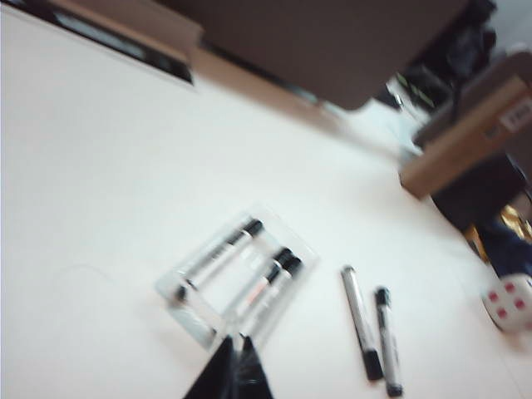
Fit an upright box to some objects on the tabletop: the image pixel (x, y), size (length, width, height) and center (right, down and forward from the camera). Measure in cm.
1. clear plastic tray: [247, 294], [20.2, 10.8, 1.7], [-1.3, 7.2, 40.1] cm

